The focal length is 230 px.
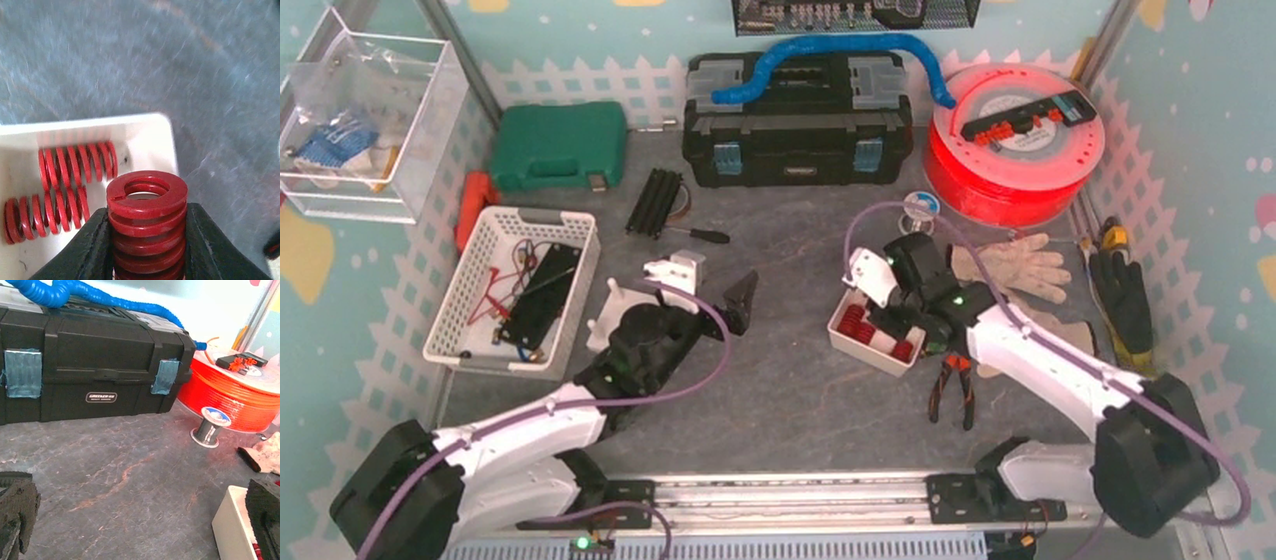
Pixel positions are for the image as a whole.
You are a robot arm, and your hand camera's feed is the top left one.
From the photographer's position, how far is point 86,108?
0.618ft

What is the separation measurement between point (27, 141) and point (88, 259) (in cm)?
9.9

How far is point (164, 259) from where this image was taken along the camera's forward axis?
0.080 meters

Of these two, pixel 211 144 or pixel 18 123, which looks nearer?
pixel 18 123

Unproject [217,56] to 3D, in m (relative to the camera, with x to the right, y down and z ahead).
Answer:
(0.081, -0.088, 0.237)

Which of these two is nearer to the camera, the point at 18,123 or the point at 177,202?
the point at 177,202

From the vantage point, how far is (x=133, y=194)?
0.334 ft

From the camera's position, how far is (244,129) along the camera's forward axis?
0.238 m

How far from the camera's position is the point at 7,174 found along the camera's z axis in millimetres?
157

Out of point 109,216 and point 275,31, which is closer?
point 109,216

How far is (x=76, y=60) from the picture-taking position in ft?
0.622

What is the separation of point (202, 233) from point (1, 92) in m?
0.173

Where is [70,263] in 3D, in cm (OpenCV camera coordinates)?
(-1.6, 2.9, 5.3)

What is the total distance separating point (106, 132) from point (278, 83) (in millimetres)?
226

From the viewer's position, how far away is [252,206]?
0.232 m

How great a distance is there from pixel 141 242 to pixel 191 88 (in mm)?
175

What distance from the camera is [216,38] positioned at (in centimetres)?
23.9
